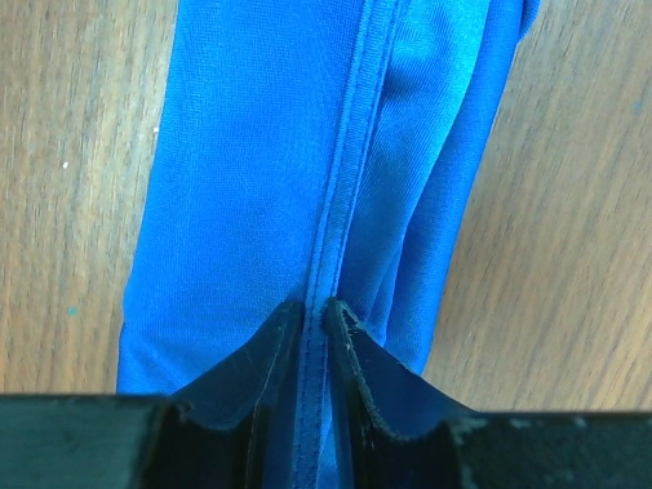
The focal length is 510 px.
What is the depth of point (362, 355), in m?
0.100
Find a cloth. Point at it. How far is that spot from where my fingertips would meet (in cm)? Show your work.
Where the fingertips would meet: at (310, 311), depth: about 14.9 cm
Cloth: at (340, 62), depth: about 12.4 cm
Ahead = object depth - fingertip depth = 12.4 - 14.9 = -2.5 cm
Right of the fingertips: about 0.8 cm
Down from the fingertips: about -6.4 cm
Total distance = sqrt(ahead^2 + right^2 + down^2) = sqrt((-2.5)^2 + 0.8^2 + (-6.4)^2) = 6.9 cm
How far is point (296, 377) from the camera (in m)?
0.134
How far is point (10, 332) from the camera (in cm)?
16.5
